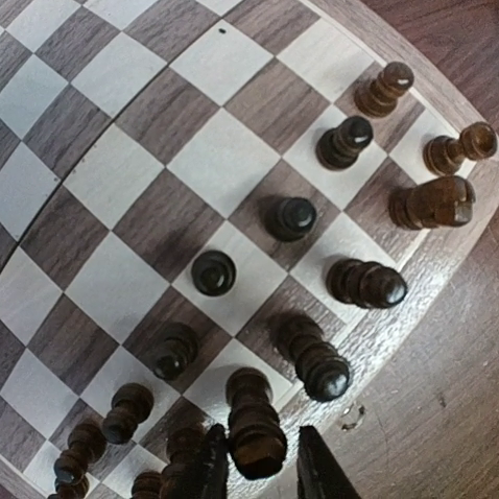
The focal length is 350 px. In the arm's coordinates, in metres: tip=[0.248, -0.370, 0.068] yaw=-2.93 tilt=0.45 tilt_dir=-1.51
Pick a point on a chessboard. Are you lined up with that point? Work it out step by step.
Chessboard: at (108, 139)
Going straight down, the gripper lands at: (264, 440)
Error right in the picture ≈ -0.058 m
Error up in the picture ≈ 0.098 m
Picture right, in the arm's axes = (cos(yaw), sin(yaw)) = (cos(-2.93), sin(-2.93)) = (-0.978, -0.210)
Picture up, in the arm's axes = (-sin(yaw), cos(yaw)) = (0.210, -0.978)
Move = error right · picture right + error up · picture up = -0.058 · (-0.978, -0.210) + 0.098 · (0.210, -0.978) = (0.077, -0.084) m
New position = tip + move = (0.248, -0.370) + (0.077, -0.084) = (0.325, -0.454) m
Length of the move = √(0.077² + (-0.084)²) = 0.114 m
Lined up (within 0.02 m)? 0.114 ≥ 0.02, so no
